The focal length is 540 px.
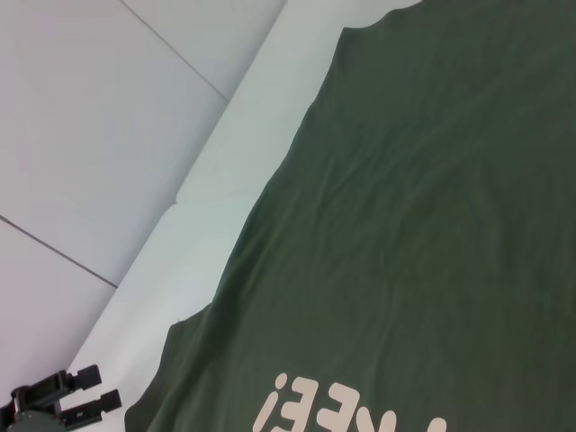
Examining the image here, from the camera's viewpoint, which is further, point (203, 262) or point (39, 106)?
point (39, 106)

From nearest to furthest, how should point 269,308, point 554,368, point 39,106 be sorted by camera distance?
point 554,368 → point 269,308 → point 39,106

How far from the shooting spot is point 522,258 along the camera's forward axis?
358mm

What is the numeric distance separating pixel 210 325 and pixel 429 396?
265 millimetres

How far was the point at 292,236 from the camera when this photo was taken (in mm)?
564

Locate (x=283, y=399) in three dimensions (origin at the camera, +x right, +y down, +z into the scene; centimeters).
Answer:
(-0.8, 14.4, 43.6)

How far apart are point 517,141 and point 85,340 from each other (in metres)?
0.665

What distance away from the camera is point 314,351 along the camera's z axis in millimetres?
441

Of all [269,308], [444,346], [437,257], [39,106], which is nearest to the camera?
[444,346]

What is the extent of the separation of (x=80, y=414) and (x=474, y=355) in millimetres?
414

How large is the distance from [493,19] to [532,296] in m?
0.325

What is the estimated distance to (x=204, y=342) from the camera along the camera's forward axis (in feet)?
1.768

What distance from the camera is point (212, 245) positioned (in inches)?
27.06

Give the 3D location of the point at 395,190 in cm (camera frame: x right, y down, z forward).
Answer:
(9.2, -2.5, 49.0)

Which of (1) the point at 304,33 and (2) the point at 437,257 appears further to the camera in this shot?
(1) the point at 304,33

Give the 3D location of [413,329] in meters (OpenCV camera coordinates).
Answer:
(0.084, 0.079, 0.385)

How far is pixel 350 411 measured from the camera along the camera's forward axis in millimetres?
382

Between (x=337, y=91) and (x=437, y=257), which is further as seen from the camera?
(x=337, y=91)

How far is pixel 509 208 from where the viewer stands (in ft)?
1.280

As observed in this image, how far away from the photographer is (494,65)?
1.645ft

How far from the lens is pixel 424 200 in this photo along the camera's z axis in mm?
457

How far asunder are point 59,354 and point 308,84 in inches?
20.66

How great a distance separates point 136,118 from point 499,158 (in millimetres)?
605
